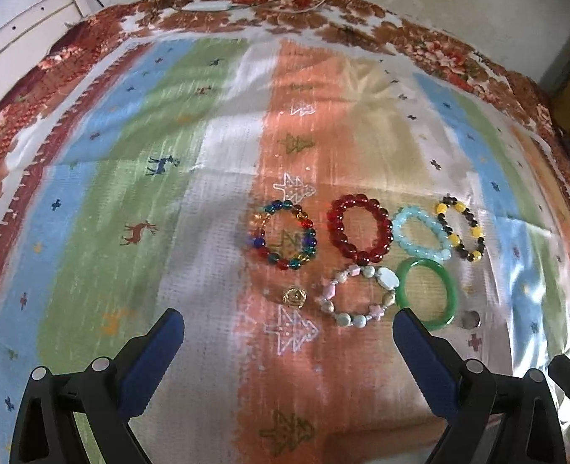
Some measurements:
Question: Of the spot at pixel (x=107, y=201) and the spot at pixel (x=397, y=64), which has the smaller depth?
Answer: spot at pixel (x=107, y=201)

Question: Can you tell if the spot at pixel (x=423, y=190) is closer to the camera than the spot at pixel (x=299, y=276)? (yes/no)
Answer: no

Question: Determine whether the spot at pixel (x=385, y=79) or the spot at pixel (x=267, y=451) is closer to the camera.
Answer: spot at pixel (x=267, y=451)

